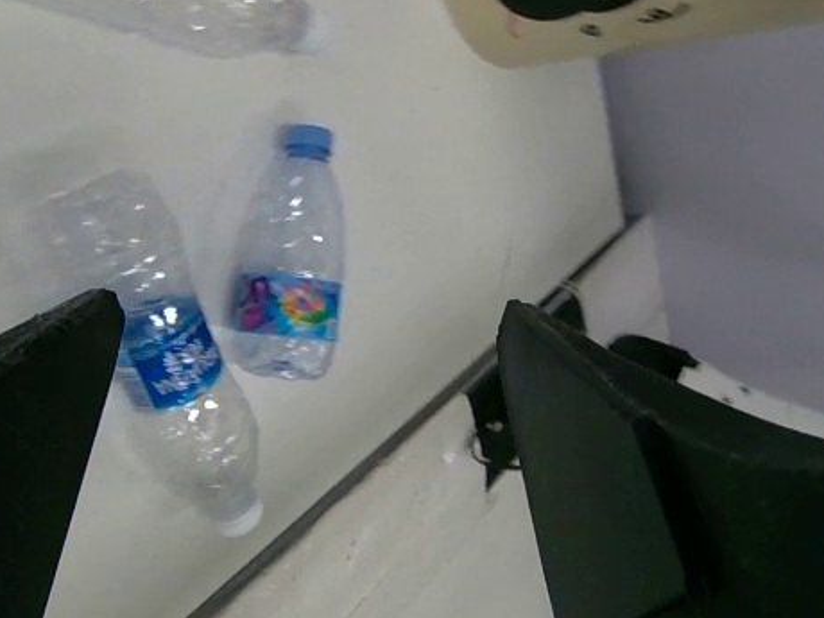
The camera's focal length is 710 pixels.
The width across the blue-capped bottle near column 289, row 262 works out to 6.7 cm.
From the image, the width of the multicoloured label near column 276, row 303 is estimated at 3.7 cm.
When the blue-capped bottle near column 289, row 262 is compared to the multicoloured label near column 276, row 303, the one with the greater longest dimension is the blue-capped bottle.
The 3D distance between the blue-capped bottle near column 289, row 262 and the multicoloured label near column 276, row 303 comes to 2.6 cm.
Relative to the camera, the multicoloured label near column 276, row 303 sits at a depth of 42.1 cm.
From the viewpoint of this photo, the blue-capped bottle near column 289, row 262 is 42.9 cm away.
